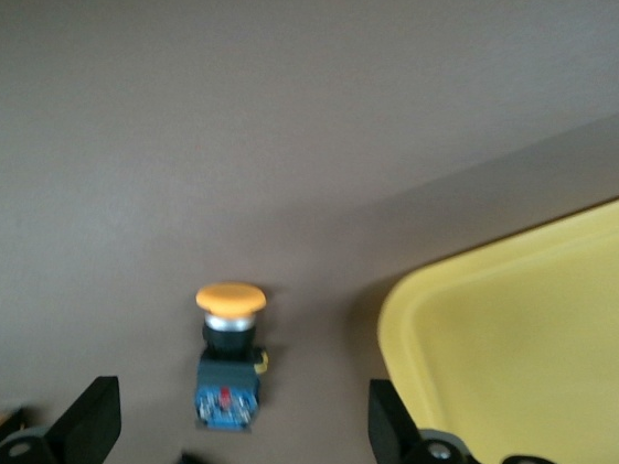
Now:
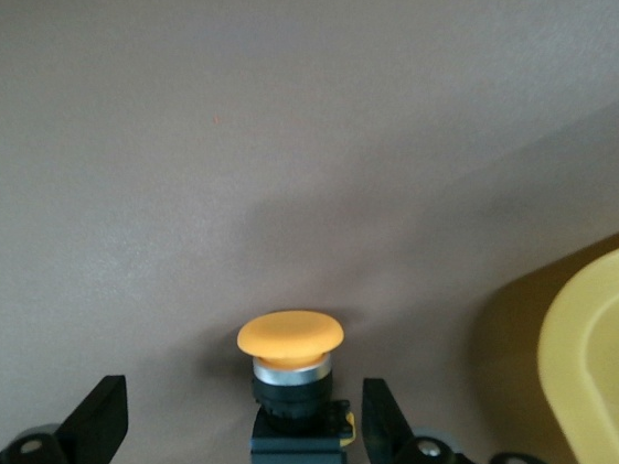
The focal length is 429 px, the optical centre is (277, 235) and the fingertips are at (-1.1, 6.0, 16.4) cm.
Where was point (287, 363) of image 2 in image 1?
[228, 317]
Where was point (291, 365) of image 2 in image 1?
[230, 318]
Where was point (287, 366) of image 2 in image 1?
[227, 319]
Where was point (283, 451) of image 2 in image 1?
[218, 369]
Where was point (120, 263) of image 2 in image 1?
[118, 238]
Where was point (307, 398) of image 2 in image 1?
[237, 340]
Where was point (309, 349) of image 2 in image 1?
[243, 309]
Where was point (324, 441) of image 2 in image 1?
[245, 364]
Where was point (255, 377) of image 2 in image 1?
[205, 324]
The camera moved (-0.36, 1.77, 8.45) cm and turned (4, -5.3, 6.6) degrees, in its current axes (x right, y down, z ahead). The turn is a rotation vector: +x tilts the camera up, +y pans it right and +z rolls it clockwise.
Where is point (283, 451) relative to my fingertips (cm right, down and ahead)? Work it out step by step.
Same point in image 1: (218, 369)
Lens distortion: small
Corrected for the turn = (218, 369) rotated by (-4, 5.3, -6.6) degrees = (275, 405)
Shift in y = 405 - 451 = -46 px
Pixels from centre = 405 - 235 = 170 px
Depth = (focal length · move down - pixels from centre · move ahead) / shift = (429 · 1.77 - 170 · 8.45) / (-46) = (759.33 - 1436.5) / (-46) = -677.17 / (-46) = 14.7 cm
Right of the camera = (x - centre x) · depth / focal length = (283 - 277) · 14.7 / 429 = 0.2 cm
Down from the camera = (y - centre y) · depth / focal length = (451 - 235) · 14.7 / 429 = 7.4 cm
Offset = (right, down, depth) - fingertips = (0.2, 7.4, 14.7) - (-1.1, 6.0, 16.4) = (1.3, 1.4, -1.7) cm
Between the fingers? maybe
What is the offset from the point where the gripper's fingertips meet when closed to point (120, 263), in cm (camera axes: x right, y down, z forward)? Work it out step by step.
Same point in image 1: (118, 238)
Lens distortion: small
Corrected for the turn = (118, 238) rotated by (-4, 5.3, -6.6) degrees = (164, 283)
Shift in x = 164 - 120 = 44 px
Pixels from centre = 164 - 277 = -113 px
Depth = (focal length · move right - pixels from centre · move ahead) / shift = (429 · (-0.36) - (-113) · 8.45) / 44 = (-154.44 - (-954.85)) / 44 = 800.41 / 44 = 18.2 cm
Right of the camera = (x - centre x) · depth / focal length = (120 - 277) · 18.2 / 429 = -6.7 cm
Down from the camera = (y - centre y) · depth / focal length = (263 - 235) · 18.2 / 429 = 1.2 cm
Offset = (right, down, depth) - fingertips = (-6.7, 1.2, 18.2) - (-1.1, 6.0, 16.4) = (-5.6, -4.8, 1.8) cm
Between the fingers? no
